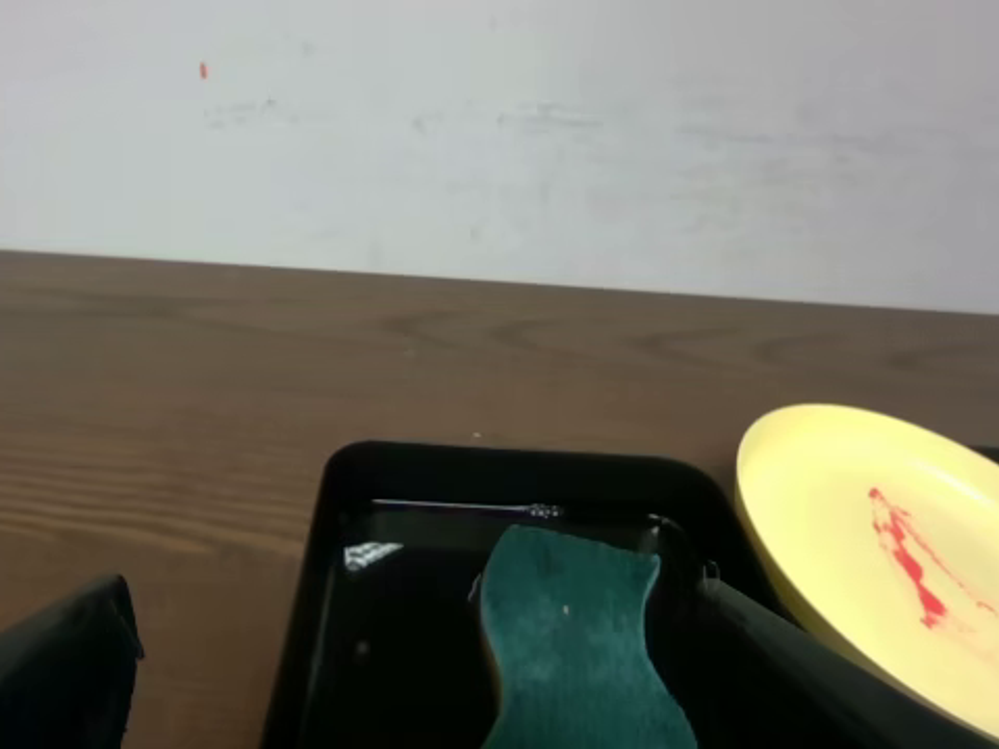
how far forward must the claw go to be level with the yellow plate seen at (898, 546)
Approximately 176 millimeters

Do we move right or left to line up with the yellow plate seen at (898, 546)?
Right

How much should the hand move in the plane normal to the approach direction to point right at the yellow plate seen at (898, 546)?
230 millimeters to the right / 137 millimeters down

